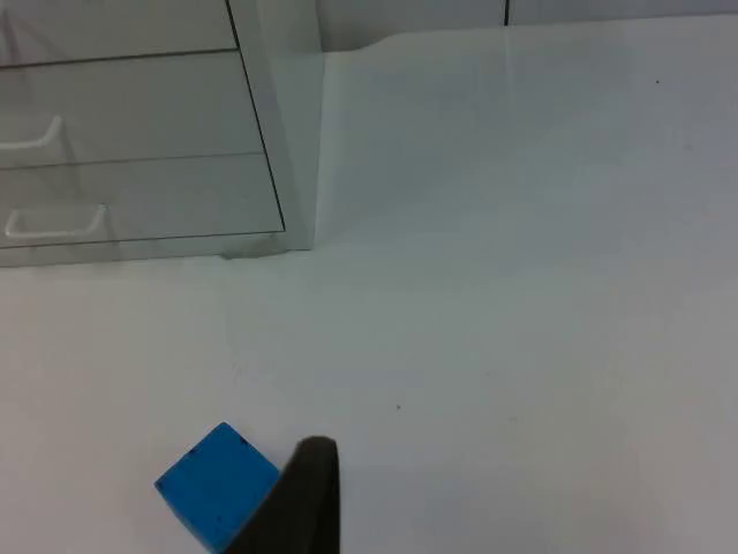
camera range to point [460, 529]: 15.4 in.
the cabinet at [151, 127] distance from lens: 17.8 in.
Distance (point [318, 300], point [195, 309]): 3.6 in.
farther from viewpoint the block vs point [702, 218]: Point [702, 218].
